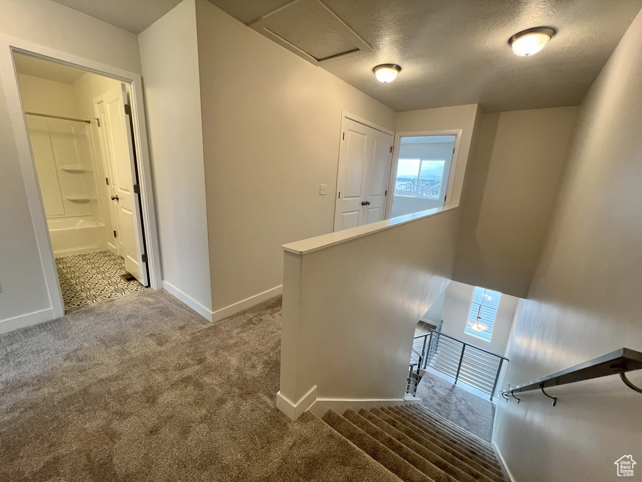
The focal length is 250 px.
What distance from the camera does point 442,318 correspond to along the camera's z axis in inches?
281

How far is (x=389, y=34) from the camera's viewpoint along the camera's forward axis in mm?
1962

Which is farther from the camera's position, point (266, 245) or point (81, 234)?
point (81, 234)

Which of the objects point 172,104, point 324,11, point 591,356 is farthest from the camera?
point 172,104

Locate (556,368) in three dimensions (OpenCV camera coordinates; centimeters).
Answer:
(159, 86, 171)

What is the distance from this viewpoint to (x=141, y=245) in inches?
104

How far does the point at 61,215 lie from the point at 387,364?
16.2 ft

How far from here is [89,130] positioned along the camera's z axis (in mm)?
3580

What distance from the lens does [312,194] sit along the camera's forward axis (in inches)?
114

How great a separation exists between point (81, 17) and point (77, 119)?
2.33 metres

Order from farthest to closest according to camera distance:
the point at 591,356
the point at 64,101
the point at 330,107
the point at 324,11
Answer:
1. the point at 64,101
2. the point at 330,107
3. the point at 324,11
4. the point at 591,356

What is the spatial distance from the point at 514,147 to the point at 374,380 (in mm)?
3800

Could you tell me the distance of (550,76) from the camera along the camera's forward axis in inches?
98.7

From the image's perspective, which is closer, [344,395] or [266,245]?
[344,395]

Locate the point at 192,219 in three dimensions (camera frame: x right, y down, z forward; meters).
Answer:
(-1.08, -0.18, 2.12)

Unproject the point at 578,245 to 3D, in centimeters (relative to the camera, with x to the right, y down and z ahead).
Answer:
(192, 3, 188)

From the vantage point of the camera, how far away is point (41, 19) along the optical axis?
1.75m

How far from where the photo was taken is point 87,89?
3.30 m

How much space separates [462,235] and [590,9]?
3.18 meters

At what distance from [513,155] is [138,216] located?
16.2 ft

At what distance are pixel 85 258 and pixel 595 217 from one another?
5.48m

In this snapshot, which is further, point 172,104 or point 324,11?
point 172,104

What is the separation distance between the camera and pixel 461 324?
6.88m
